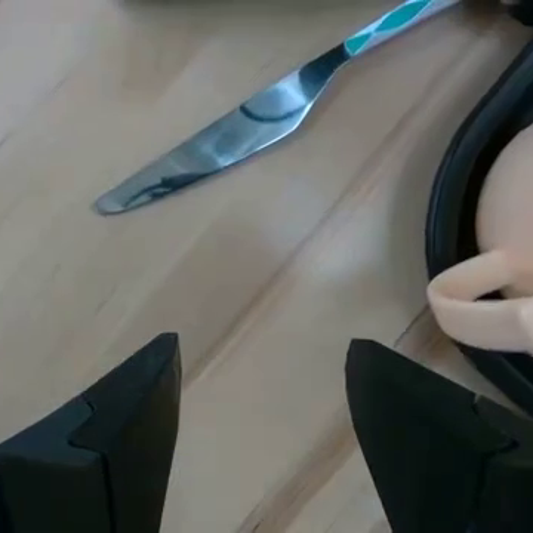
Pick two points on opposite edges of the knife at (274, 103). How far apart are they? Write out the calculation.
Physical size ~ 2.0 cm
Endpoints: (265, 88), (292, 132)
Apparent size = sqrt((292 - 265)**2 + (132 - 88)**2) = 52 px
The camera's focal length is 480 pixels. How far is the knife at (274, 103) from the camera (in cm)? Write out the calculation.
Distance from the camera = focal length * physical size / apparent size = 480 * 2.0 / 52 = 18.5 cm
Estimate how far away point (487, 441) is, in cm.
6.1
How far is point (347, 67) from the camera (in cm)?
18.5
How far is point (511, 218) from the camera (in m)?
0.159
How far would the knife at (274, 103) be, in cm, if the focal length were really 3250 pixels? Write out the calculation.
Distance from the camera = focal length * physical size / apparent size = 3250 * 2.0 / 52 = 125.0 cm
